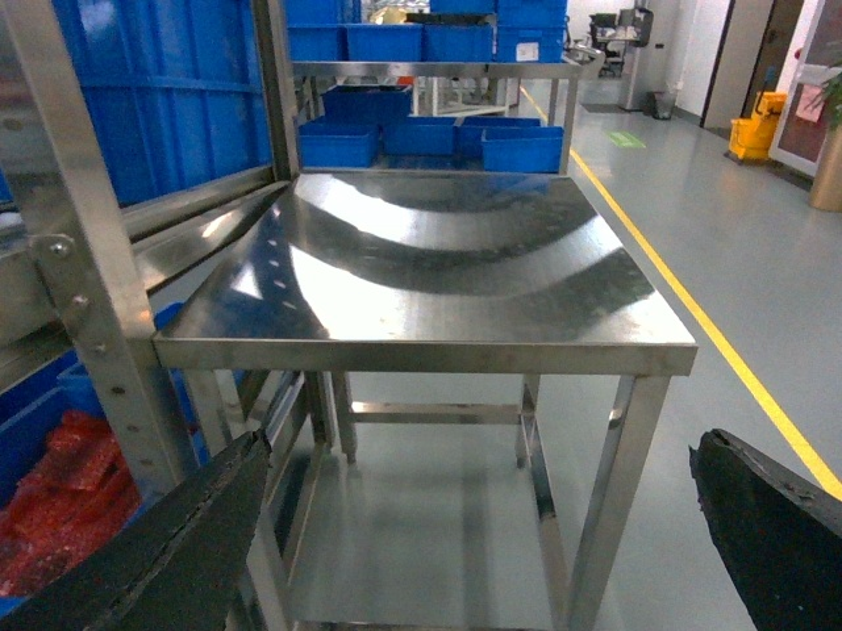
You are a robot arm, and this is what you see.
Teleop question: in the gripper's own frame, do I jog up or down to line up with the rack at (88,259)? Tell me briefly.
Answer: It's down in the gripper's frame.
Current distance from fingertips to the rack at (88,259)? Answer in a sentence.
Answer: The rack at (88,259) is located 441 millimeters from the end effector's fingertips.
